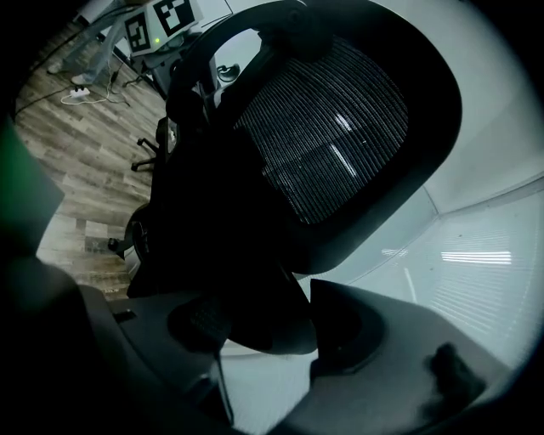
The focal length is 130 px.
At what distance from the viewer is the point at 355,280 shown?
897 mm

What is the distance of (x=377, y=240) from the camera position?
939 millimetres

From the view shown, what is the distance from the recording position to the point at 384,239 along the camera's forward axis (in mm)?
923

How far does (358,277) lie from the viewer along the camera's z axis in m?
0.903

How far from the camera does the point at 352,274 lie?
3.034 ft

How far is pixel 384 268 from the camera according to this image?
0.842 meters

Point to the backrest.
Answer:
(332, 127)
